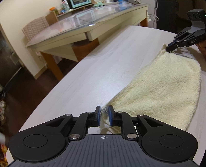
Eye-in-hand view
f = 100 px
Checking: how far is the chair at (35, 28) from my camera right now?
104.5 cm.
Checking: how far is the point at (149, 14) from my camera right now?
85.9 cm.
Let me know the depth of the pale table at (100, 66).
26.8 cm.
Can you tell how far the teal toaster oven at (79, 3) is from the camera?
125.8 cm.
